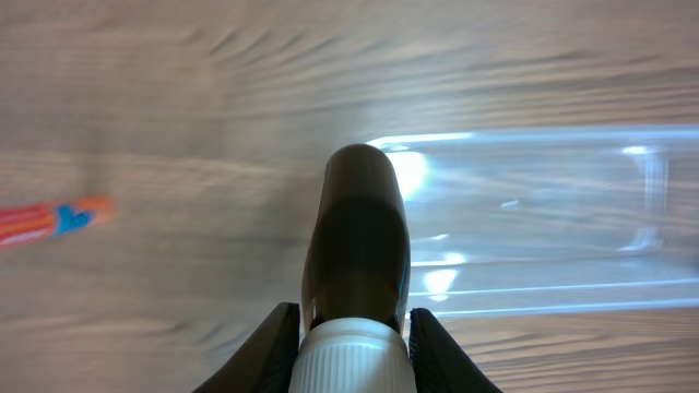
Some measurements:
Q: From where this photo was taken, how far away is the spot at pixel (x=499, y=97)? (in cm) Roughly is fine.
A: 34
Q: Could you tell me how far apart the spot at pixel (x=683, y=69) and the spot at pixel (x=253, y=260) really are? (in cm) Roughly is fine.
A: 46
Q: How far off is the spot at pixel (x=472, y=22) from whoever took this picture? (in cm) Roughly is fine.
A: 33
